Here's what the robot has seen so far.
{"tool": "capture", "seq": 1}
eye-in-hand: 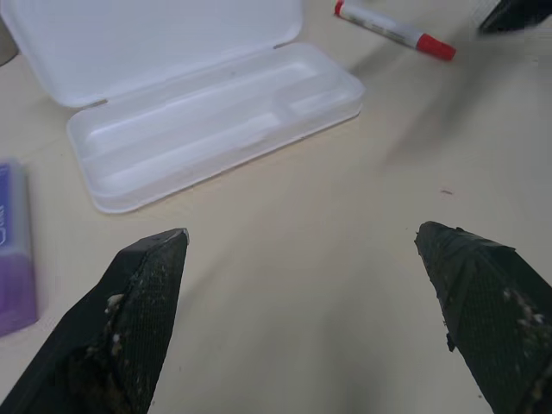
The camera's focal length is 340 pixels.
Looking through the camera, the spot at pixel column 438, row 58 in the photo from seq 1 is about 30.4 cm away.
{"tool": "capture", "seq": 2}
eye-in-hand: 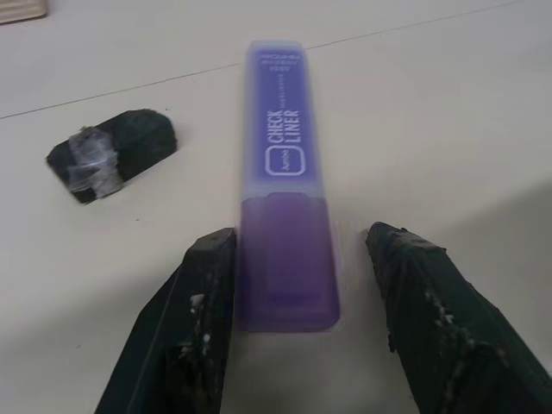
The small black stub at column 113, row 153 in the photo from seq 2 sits 10.8 cm from the camera.
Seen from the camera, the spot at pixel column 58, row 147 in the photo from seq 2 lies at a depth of 10.7 cm.
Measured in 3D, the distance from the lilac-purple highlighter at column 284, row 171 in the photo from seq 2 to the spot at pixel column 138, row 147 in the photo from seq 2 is 5.0 cm.
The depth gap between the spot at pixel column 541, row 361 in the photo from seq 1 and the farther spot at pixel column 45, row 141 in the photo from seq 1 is 18.4 cm.
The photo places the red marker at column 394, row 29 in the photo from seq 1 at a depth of 31.8 cm.
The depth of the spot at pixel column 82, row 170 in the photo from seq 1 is 22.1 cm.
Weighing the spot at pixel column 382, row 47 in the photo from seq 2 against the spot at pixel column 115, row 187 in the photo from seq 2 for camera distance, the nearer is the spot at pixel column 115, row 187 in the photo from seq 2.
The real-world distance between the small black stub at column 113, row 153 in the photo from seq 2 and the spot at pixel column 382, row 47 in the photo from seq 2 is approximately 13.4 cm.
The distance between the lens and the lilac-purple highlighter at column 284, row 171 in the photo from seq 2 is 10.5 cm.
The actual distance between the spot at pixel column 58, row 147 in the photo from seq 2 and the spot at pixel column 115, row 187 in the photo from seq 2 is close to 2.1 cm.
